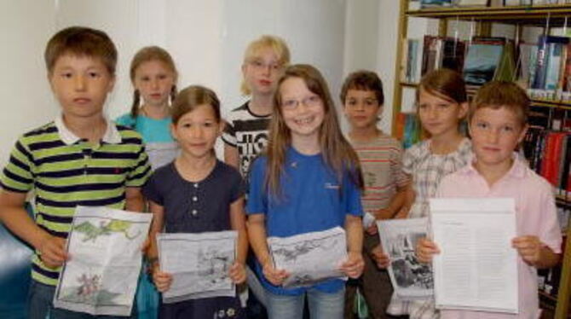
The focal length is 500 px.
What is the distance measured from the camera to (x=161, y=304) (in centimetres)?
205

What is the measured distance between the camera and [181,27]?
4617mm

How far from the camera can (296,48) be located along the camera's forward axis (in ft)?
15.8

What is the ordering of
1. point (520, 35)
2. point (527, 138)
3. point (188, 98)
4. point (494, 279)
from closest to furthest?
point (494, 279) < point (188, 98) < point (527, 138) < point (520, 35)

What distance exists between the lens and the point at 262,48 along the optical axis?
2.71 m

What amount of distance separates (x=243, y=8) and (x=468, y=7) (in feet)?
6.70

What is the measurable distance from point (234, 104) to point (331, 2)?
1389 millimetres

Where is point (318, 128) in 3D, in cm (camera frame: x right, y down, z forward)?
(14, -13, 206)

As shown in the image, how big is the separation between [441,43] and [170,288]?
2.98m

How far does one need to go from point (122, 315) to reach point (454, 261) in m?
1.23

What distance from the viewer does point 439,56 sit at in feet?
12.9

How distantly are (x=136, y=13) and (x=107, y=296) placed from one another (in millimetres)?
3066

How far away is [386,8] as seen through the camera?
517 cm

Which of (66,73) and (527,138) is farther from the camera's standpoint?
(527,138)

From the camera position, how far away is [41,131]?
178cm

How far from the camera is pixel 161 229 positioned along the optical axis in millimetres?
2061

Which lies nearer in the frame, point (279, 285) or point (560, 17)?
point (279, 285)

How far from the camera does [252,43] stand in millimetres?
2785

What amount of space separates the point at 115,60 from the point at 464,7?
268 centimetres

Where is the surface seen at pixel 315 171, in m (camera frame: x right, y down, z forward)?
(0.12, 0.05, 2.02)

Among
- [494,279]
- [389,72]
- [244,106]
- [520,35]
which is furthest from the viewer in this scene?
[389,72]

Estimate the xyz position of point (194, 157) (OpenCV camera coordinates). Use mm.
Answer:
(-380, -9, 2084)
